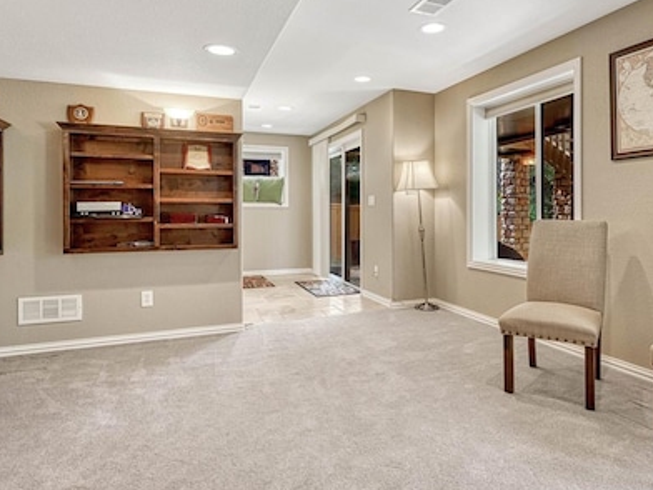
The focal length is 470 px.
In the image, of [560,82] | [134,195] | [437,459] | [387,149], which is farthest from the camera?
[387,149]

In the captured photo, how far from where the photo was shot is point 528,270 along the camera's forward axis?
3.06 meters

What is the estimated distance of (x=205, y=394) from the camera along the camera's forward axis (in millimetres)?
2861

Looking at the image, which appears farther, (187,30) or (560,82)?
(560,82)

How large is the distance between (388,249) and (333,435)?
9.83 feet

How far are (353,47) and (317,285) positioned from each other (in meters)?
3.68

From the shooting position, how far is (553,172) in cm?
369

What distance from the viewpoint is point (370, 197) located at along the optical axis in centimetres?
552

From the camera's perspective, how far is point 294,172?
7.71 meters

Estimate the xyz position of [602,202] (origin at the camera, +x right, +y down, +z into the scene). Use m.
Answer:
(1.86, -0.29, 3.00)

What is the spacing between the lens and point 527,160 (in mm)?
4039

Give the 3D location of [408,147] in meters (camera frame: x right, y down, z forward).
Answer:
(0.89, -1.05, 4.88)

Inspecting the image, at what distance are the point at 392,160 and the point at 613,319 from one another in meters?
2.62

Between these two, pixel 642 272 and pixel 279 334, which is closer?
pixel 642 272

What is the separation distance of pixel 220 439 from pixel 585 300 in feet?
7.08

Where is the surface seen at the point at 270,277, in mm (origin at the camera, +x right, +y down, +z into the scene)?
(-833, 477, 7452)

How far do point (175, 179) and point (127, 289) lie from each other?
983 millimetres

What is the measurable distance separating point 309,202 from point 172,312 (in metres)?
4.05

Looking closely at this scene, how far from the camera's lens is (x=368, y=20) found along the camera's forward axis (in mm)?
2988

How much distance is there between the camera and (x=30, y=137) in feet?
12.4

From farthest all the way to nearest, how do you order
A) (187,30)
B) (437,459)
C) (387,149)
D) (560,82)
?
(387,149) → (560,82) → (187,30) → (437,459)

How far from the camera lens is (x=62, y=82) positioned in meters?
3.78

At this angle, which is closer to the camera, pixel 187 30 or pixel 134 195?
pixel 187 30
